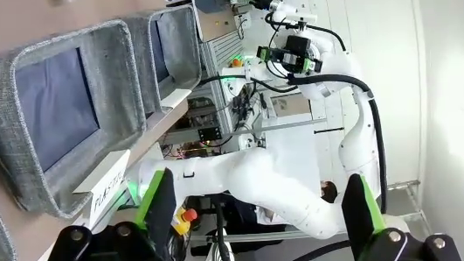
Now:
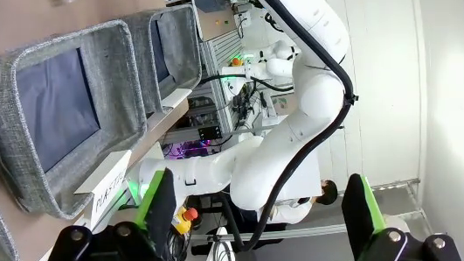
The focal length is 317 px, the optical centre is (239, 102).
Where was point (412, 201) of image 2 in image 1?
[412, 203]
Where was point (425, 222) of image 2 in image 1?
[425, 223]
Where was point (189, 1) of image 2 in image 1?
[189, 2]
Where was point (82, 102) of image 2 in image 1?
[81, 102]
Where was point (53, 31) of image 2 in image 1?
[53, 30]
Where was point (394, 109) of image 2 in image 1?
[394, 110]
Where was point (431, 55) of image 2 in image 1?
[431, 56]
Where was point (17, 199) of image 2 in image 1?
[16, 198]
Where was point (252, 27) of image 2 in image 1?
[253, 28]
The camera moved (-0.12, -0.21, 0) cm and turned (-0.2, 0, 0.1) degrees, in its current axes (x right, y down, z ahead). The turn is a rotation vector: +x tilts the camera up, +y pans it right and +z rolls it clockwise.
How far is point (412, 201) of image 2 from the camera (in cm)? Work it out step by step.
Same point in image 1: (412, 203)
Lens distortion: too large to triangulate
Estimated depth ≈ 337.1 cm
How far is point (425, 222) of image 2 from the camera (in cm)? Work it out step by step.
Same point in image 1: (425, 223)
Lens distortion: too large to triangulate
Estimated depth ≈ 309.8 cm
